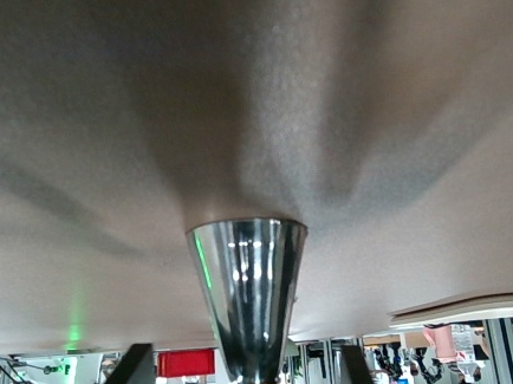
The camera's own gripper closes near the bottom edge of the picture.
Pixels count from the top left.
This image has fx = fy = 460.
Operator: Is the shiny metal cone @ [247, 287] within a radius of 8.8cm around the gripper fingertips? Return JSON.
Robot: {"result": true}
